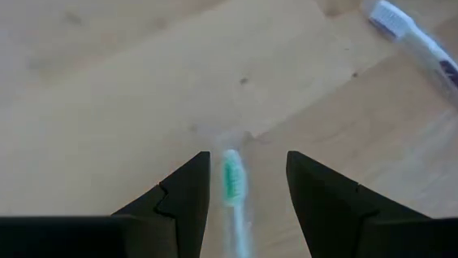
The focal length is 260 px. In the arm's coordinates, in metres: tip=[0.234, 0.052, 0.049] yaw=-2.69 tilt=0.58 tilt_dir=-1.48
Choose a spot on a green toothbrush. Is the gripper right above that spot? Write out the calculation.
Green toothbrush: at (233, 184)
Where the gripper would land: (219, 161)
Error right in the picture ≈ 0.007 m
Error up in the picture ≈ -0.013 m
Picture right, in the arm's axes = (cos(yaw), sin(yaw)) = (cos(-2.69), sin(-2.69)) = (-0.900, -0.436)
Picture up, in the arm's axes = (-sin(yaw), cos(yaw)) = (0.436, -0.900)
Move = error right * picture right + error up * picture up = 0.007 * (-0.900, -0.436) + (-0.013) * (0.436, -0.900) = (-0.012, 0.009) m
Target = tip + move = (0.234, 0.052) + (-0.012, 0.009) = (0.222, 0.061) m
Distance to move = sqrt((-0.012)^2 + 0.009^2) = 0.015 m
Lined up (within 0.02 m)? 0.015 < 0.02, so yes
